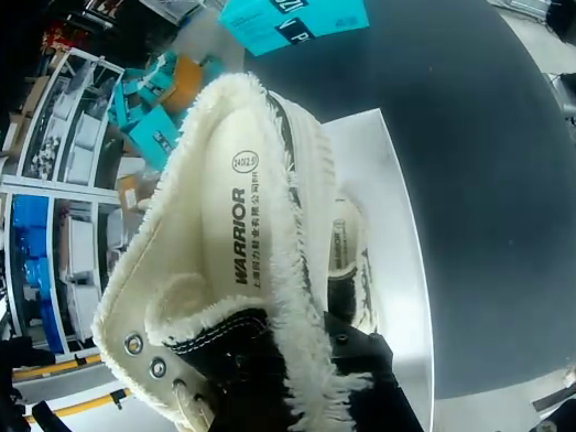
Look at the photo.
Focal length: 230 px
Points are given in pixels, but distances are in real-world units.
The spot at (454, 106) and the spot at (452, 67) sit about 9.4 cm from each other.
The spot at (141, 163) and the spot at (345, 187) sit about 192.3 cm from each other.
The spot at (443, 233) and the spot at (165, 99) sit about 168.9 cm from each other.
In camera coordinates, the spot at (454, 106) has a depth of 28.0 cm.
